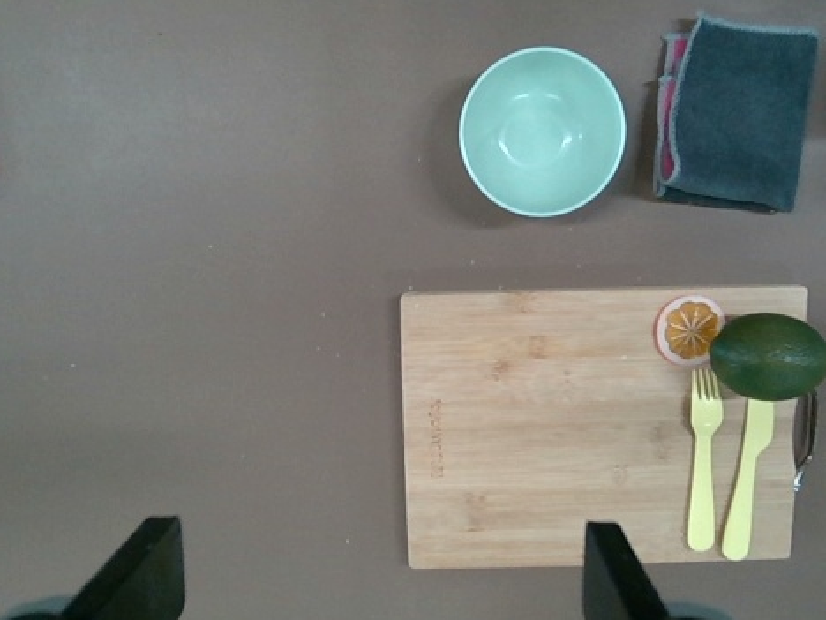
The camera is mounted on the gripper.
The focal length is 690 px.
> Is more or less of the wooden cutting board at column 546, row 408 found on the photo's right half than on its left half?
more
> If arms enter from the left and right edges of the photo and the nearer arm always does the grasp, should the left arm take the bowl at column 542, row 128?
no
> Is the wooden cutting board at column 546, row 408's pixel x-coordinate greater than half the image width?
yes
